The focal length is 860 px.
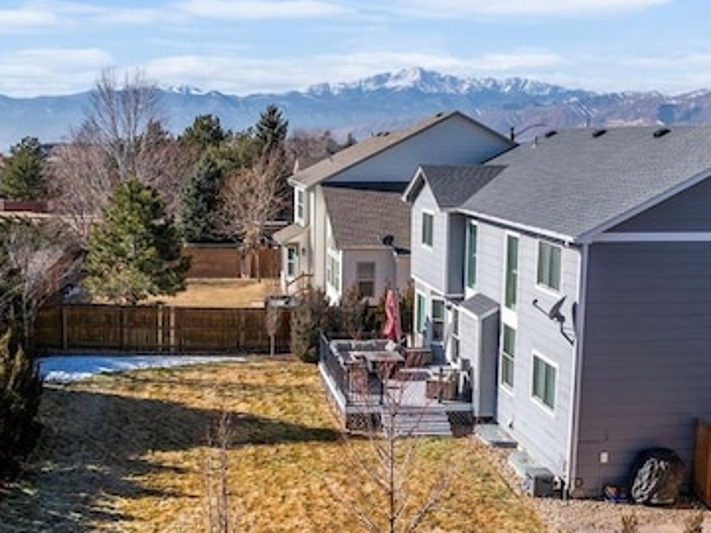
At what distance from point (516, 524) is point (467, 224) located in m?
9.44

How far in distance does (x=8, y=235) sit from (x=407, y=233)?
44.9 ft

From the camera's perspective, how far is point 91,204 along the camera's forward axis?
153ft

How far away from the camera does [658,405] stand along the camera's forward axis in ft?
55.1

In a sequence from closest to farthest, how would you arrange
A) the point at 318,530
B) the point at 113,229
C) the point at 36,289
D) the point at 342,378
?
the point at 318,530
the point at 342,378
the point at 36,289
the point at 113,229

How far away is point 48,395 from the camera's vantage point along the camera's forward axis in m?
22.3

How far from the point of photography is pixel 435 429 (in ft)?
67.0

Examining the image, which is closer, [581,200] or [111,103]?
[581,200]

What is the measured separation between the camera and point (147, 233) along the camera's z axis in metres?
30.8

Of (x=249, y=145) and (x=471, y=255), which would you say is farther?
(x=249, y=145)

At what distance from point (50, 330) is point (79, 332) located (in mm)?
949

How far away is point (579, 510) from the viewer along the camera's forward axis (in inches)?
635

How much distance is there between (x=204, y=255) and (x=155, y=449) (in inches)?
1094

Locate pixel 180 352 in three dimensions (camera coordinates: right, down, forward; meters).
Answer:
(-5.75, 2.82, 27.86)

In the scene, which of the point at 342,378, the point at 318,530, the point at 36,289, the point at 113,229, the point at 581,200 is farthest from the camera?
the point at 113,229

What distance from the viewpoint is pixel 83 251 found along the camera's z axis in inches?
1452

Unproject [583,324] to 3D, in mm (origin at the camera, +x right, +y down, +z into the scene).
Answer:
(4185, 1079, 16208)

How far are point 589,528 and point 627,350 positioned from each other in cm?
336

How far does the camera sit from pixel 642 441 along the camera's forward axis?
16.8 meters

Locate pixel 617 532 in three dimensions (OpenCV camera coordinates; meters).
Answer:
(4.45, 4.54, 15.00)

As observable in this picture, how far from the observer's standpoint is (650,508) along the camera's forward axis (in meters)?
16.3

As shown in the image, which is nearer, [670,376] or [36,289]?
[670,376]

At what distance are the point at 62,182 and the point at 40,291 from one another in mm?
29548
